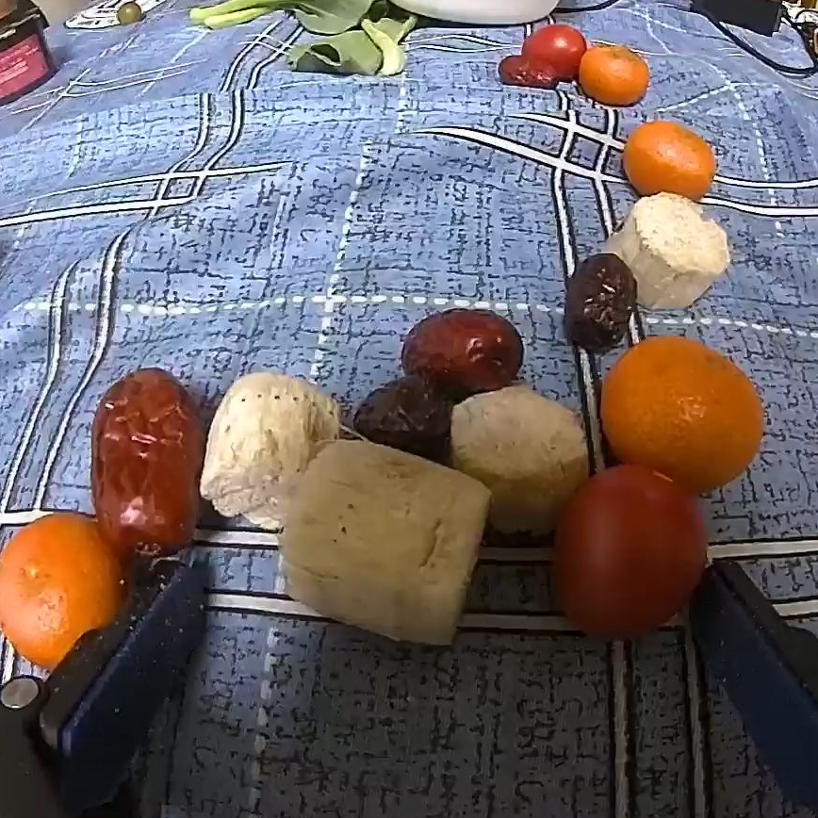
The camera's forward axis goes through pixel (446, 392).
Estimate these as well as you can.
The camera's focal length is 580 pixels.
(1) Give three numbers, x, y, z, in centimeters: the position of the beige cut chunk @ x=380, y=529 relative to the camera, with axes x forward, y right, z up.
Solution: (8.6, -1.0, -2.0)
